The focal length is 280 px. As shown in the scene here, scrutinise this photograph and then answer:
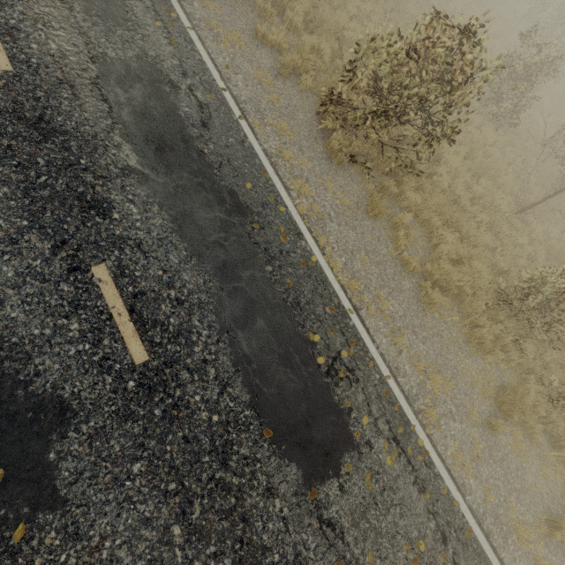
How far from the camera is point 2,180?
3859 mm

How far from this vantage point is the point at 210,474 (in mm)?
3697

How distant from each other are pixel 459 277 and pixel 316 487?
5.55m

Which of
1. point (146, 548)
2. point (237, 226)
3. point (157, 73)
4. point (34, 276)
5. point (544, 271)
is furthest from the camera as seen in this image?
point (544, 271)

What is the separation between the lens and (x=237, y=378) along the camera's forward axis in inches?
167

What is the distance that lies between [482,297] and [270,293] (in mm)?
5970

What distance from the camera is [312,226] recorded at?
20.1 feet

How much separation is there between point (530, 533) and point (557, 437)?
2.50 meters

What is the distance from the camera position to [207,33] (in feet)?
22.3

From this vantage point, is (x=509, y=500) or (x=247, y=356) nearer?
(x=247, y=356)

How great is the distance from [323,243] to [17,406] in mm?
5277

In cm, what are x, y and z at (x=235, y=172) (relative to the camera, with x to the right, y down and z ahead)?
(-93, -216, 555)

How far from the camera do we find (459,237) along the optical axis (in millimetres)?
8469

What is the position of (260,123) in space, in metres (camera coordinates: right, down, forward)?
(-0.50, -3.68, 6.53)

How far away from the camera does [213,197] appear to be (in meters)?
5.13

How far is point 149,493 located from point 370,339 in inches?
167

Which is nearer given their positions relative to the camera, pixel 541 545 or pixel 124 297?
pixel 124 297

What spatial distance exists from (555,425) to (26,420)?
10.5 m

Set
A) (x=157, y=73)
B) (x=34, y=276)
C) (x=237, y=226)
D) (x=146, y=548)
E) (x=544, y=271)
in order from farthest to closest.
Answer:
(x=544, y=271) > (x=157, y=73) > (x=237, y=226) > (x=34, y=276) > (x=146, y=548)

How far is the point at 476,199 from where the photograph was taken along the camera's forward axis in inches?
357

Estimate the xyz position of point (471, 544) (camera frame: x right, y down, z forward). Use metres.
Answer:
(3.34, 4.62, 4.98)

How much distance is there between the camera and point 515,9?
18.4m

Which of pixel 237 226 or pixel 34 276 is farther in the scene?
pixel 237 226
